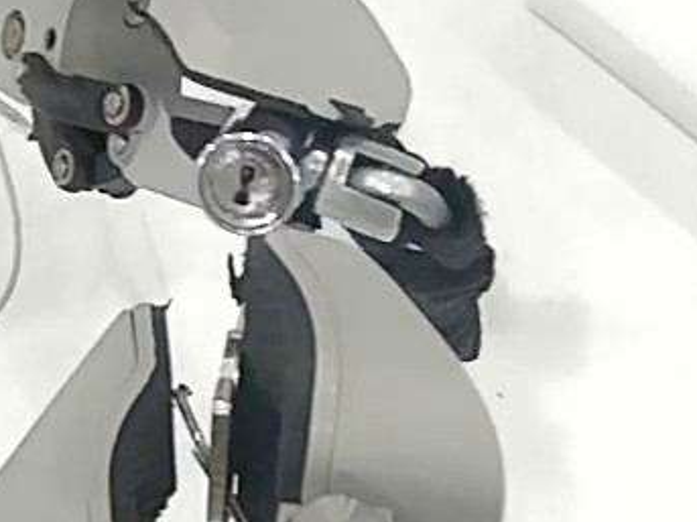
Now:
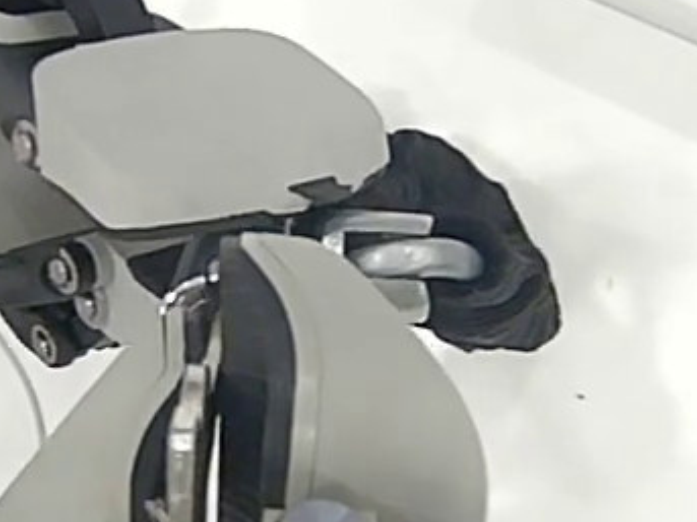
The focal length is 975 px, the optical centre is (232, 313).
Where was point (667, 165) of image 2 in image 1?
[620, 215]
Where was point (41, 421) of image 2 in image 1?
[5, 310]
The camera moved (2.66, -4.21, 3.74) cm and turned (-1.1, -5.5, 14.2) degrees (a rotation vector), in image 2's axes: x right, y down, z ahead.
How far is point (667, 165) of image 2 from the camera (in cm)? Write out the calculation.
In image 1: (620, 215)
Lens distortion: too large to triangulate
Depth ≈ 38.8 cm
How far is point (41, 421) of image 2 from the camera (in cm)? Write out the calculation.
In image 1: (5, 310)
Lens distortion: small
Without the rotation = (5, 310) rotated by (1.1, 5.5, -14.2) degrees = (105, 335)
Disparity in y = 335 - 421 = -86 px
Pixels from centre = 335 - 313 = 22 px
Depth = (focal length · move down - pixels from centre · move ahead) / disparity = (975 · (-4.21) - 22 · 3.74) / (-86) = (-4104.75 - 82.28) / (-86) = -4187.03 / (-86) = 48.7 cm
